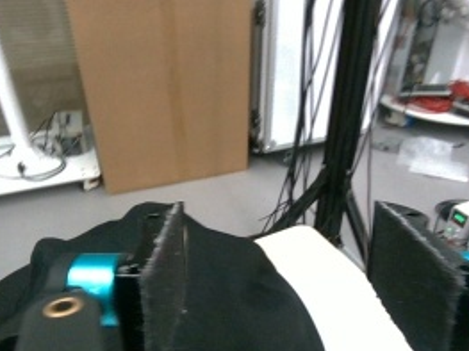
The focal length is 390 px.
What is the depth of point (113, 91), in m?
1.669
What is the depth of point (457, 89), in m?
2.505
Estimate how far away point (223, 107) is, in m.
1.867
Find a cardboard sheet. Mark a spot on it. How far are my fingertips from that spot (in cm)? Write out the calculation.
Where the fingertips would meet: at (269, 234), depth: about 11.2 cm
Cardboard sheet: at (159, 86), depth: about 171.5 cm
Forward = object depth - fingertip depth = 171.5 - 11.2 = 160.3 cm
Right of the fingertips: about -36.0 cm
Down from the fingertips: about -56.1 cm
Total distance = sqrt(forward^2 + right^2 + down^2) = sqrt(160.3^2 + (-36.0)^2 + (-56.1)^2) = 173.6 cm
